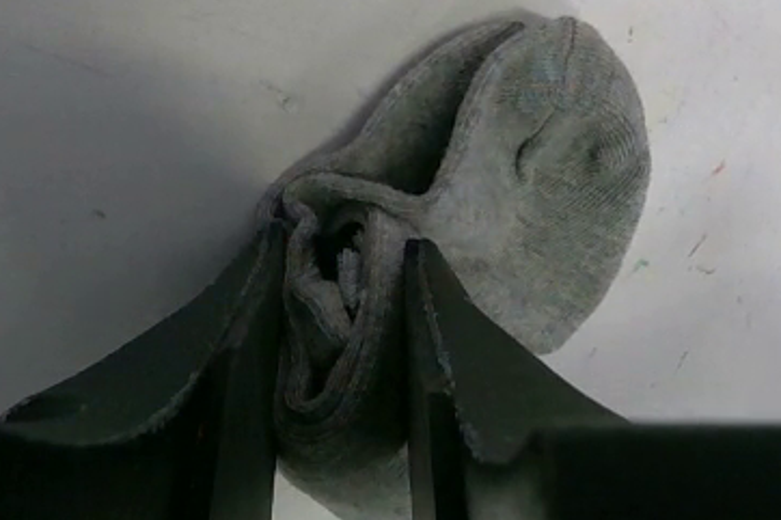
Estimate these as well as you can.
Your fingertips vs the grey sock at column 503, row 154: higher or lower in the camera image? The fingertips are lower in the camera image.
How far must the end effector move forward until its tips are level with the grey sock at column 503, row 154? About 0.023 m, forward only.
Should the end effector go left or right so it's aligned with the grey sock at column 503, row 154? For the grey sock at column 503, row 154, it's right.
